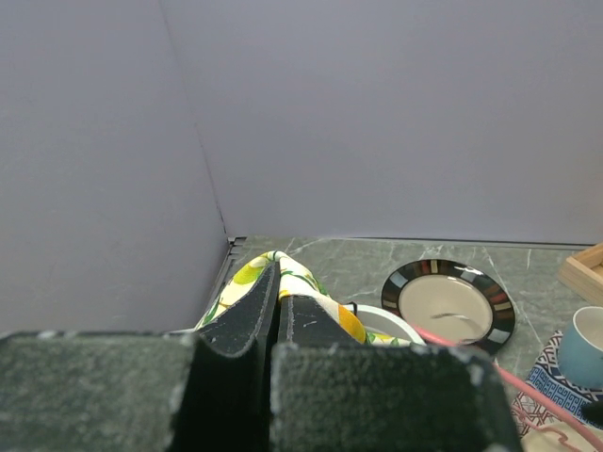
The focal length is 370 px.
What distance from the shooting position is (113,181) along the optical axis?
49.1cm

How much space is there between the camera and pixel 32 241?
14.68 inches

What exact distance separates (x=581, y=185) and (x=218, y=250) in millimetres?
755

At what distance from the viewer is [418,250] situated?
80.4 centimetres

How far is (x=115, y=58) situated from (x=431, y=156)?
552mm

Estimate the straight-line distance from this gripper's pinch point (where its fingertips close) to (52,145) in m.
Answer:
0.374

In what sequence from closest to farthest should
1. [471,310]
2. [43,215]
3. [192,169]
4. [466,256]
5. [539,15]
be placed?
[43,215]
[539,15]
[471,310]
[192,169]
[466,256]

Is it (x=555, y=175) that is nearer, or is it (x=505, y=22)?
(x=505, y=22)

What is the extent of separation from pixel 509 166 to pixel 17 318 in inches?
30.90

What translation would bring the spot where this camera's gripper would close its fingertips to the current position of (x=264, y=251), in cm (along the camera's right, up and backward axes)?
(-7.6, -3.6, -69.5)

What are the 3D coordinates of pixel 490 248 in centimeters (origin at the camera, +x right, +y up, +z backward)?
(40.8, -4.2, -78.6)

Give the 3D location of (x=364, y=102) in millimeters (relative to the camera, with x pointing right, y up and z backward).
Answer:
(114, 225, -654)

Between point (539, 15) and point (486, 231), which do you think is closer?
point (539, 15)

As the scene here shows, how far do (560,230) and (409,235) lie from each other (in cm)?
31.1

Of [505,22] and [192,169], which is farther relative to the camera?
[192,169]

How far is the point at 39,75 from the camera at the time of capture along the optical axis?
377mm

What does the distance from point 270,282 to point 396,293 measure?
2.009ft

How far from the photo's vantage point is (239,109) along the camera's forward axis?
689 millimetres

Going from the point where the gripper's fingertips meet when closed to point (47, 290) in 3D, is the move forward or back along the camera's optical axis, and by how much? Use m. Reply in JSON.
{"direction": "forward", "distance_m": 0.242}

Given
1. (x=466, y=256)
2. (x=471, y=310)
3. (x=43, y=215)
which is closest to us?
(x=43, y=215)

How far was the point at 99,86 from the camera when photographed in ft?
1.511

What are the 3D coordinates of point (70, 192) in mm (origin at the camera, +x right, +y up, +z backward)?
(-264, 41, -419)

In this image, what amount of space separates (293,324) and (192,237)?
66.7cm

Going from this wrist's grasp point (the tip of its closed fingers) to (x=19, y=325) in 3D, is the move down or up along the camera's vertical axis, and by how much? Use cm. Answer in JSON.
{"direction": "down", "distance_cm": 7.8}

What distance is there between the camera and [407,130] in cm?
67.9

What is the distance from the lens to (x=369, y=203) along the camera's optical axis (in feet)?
2.609

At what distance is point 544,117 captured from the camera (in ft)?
2.069
